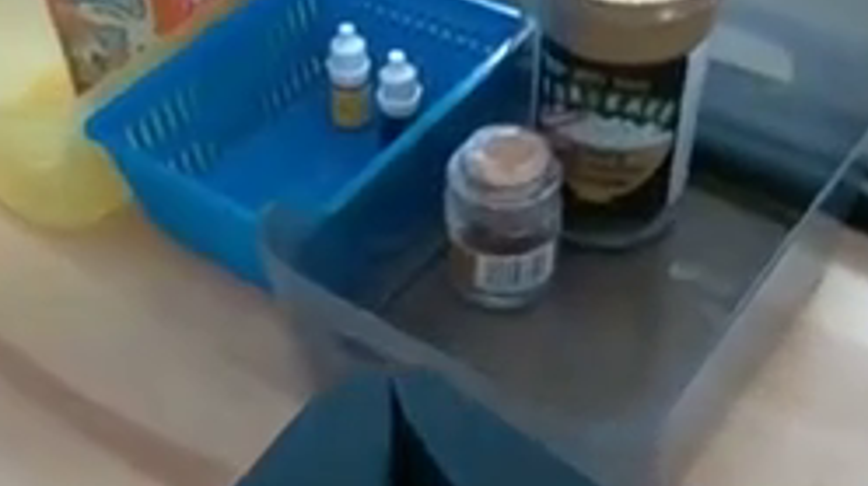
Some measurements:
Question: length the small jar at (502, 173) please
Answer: I'd put the small jar at (502, 173) at 6.5 cm.

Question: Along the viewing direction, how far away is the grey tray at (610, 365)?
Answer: 40.1 cm.

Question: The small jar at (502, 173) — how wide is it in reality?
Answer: roughly 3.8 cm

